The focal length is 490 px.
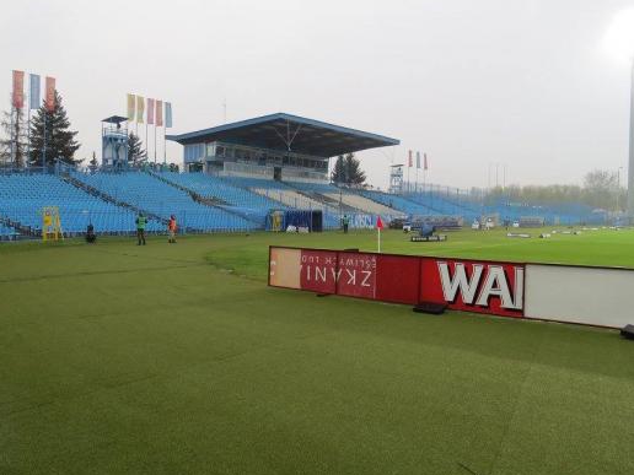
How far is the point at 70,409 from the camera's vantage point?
14.9ft

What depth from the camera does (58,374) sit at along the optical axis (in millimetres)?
5470

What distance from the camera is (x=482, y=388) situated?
5407mm

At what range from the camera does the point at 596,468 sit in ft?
12.2

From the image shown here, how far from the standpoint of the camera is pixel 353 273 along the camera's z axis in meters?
11.0

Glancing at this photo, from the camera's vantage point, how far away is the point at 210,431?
4.14 m

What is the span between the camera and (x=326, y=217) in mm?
48781

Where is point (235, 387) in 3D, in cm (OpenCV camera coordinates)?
(-87, 158, 522)

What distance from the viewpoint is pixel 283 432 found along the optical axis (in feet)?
13.7

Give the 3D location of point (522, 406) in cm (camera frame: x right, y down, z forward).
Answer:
(200, 165, 492)

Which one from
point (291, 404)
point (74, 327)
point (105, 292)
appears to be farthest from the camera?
point (105, 292)

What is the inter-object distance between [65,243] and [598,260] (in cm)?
2417

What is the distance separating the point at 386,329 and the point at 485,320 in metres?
2.14

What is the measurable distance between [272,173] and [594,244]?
3956 cm

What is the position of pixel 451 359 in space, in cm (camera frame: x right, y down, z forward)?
(175, 158, 653)

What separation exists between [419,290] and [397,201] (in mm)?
59257

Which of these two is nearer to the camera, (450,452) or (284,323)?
(450,452)

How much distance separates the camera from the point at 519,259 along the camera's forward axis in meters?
18.9

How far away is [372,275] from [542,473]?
715 centimetres

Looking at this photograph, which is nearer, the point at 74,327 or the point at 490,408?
the point at 490,408

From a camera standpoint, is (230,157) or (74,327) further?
(230,157)

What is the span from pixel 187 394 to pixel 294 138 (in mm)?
52354

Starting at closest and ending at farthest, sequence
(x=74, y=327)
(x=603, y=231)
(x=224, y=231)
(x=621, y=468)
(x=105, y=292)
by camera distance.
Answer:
(x=621, y=468) < (x=74, y=327) < (x=105, y=292) < (x=224, y=231) < (x=603, y=231)
